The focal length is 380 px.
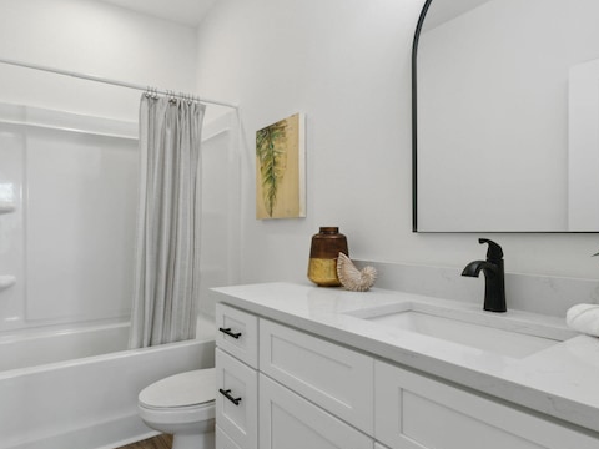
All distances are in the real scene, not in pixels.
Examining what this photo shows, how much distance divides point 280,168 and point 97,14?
192 cm

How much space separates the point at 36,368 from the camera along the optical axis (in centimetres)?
166

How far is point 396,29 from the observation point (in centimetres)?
144

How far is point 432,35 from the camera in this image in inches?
52.2

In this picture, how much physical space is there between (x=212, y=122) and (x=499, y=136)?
1994 mm

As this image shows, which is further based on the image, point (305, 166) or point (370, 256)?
point (305, 166)

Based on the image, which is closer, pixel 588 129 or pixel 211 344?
pixel 588 129

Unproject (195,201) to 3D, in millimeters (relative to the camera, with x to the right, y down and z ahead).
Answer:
(-598, -130, 2134)

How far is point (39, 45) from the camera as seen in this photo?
96.1 inches

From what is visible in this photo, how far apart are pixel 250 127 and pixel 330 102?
28.6 inches

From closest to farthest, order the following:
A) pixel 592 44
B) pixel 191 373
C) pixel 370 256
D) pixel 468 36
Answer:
1. pixel 592 44
2. pixel 468 36
3. pixel 370 256
4. pixel 191 373

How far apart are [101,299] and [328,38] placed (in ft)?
7.35

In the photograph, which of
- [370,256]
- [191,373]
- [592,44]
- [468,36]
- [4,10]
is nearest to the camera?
[592,44]

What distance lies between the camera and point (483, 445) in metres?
0.61

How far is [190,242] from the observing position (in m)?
2.10

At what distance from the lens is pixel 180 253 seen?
2065 millimetres

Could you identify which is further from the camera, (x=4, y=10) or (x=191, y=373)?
(x=4, y=10)

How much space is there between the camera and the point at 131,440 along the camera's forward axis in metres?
1.86

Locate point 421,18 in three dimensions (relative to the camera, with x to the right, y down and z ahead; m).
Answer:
(0.41, -0.70, 1.35)

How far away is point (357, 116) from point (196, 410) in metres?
1.36

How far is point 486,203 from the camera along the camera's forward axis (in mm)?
1189

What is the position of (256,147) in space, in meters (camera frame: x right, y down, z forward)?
(-0.26, -0.45, 2.22)

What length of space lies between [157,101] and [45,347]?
1.70 meters
